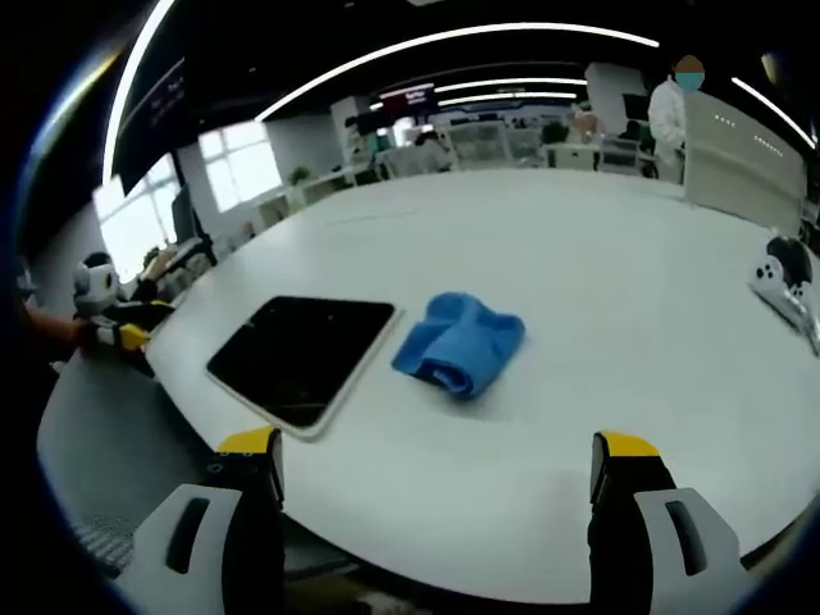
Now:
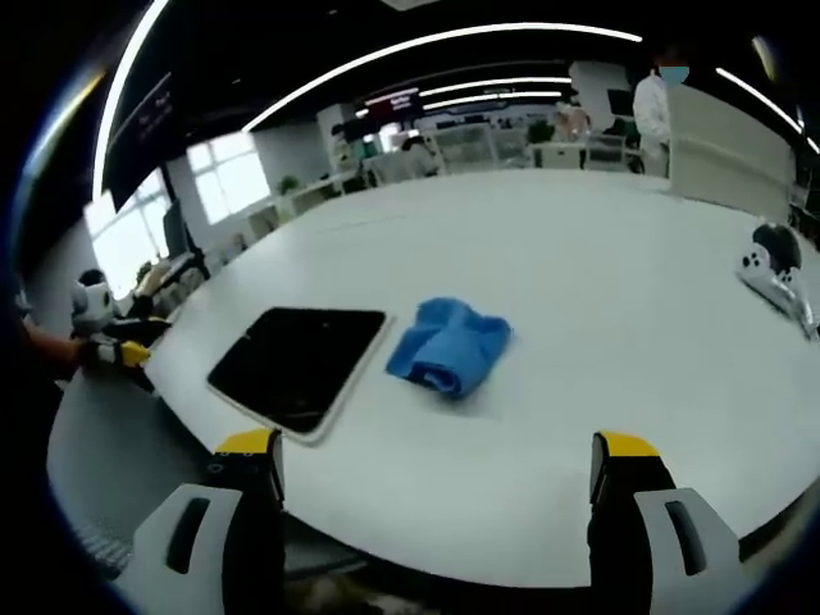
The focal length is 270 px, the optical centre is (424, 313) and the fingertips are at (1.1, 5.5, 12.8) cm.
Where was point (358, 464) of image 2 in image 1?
[359, 463]
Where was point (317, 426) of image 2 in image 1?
[317, 420]
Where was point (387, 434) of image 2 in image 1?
[391, 433]
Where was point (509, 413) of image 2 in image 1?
[518, 415]
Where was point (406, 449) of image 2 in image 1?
[411, 449]
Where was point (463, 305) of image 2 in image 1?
[474, 300]
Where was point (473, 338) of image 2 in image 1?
[485, 335]
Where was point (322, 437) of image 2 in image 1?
[322, 432]
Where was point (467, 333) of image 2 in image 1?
[479, 329]
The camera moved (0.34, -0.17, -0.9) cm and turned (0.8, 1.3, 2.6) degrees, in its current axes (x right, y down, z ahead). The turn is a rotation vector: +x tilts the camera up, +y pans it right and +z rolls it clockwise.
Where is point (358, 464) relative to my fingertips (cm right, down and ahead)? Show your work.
In image 1: (359, 463)
Lens distortion: too large to triangulate
Estimated depth ≈ 16.2 cm
Right of the camera ≈ -4.6 cm
Down from the camera ≈ 10.5 cm
From the fingertips = (right, down, depth) - fingertips = (-4.6, 10.5, 16.2) - (1.1, 5.5, 12.8) = (-5.7, 5.0, 3.4) cm
Between the fingers? no
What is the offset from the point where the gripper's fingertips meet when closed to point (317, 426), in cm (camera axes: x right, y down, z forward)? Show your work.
In image 1: (317, 420)
Lens distortion: too large to triangulate
Estimated depth ≈ 18.8 cm
Right of the camera ≈ -8.5 cm
Down from the camera ≈ 8.9 cm
From the fingertips = (right, down, depth) - fingertips = (-8.5, 8.9, 18.8) - (1.1, 5.5, 12.8) = (-9.6, 3.4, 6.0) cm
Between the fingers? no
